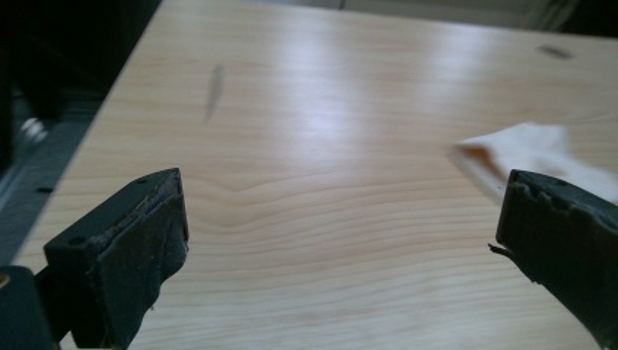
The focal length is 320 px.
depth check: the crumpled sock at (x=525, y=149) beyond pixel (x=8, y=218)? Yes or no?
No.
depth check: pixel (x=158, y=178) beyond pixel (x=252, y=29)? Yes or no?
No.
depth check: pixel (x=436, y=174) beyond pixel (x=534, y=258)? Yes or no?
Yes.
depth check: pixel (x=420, y=50) beyond pixel (x=430, y=331)? Yes or no?
Yes.
Measure the crumpled sock at (x=525, y=149) to pixel (x=158, y=178), straight line.
Straight line: 280 mm.
How far would I have to move to get from pixel (x=430, y=331) to pixel (x=8, y=218) in a straight line?
About 1097 mm.
